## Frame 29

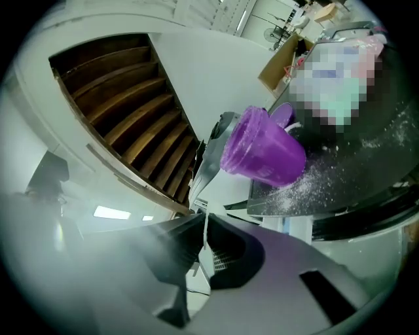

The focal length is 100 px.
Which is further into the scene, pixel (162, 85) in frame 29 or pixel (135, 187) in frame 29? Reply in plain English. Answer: Pixel (135, 187) in frame 29, I'd say.
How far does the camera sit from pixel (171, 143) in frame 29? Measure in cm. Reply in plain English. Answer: Roughly 143cm from the viewpoint.
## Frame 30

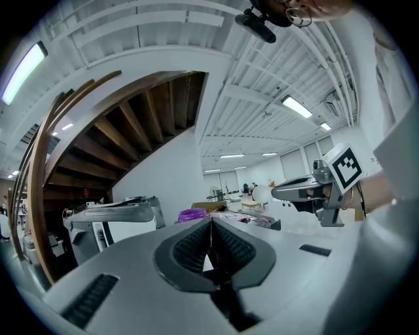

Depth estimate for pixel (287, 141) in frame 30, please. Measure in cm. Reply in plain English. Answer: It's about 374cm away.
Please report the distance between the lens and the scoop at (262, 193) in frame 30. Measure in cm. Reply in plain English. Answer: It's 22cm away.
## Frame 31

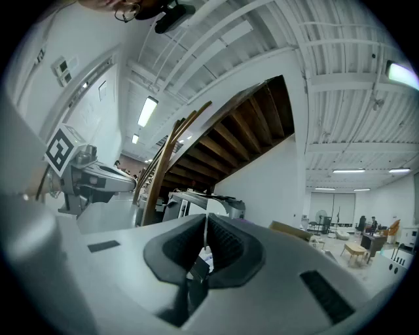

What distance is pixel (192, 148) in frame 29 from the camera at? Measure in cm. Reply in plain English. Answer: It's about 206cm away.
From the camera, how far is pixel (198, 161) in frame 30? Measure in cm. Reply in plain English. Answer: Around 216cm.
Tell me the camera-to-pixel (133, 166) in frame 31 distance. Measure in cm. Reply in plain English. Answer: Around 455cm.
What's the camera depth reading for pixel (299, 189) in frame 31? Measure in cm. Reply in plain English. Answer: About 139cm.
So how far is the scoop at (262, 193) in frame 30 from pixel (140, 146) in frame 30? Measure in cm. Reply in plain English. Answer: Straight line: 182cm.
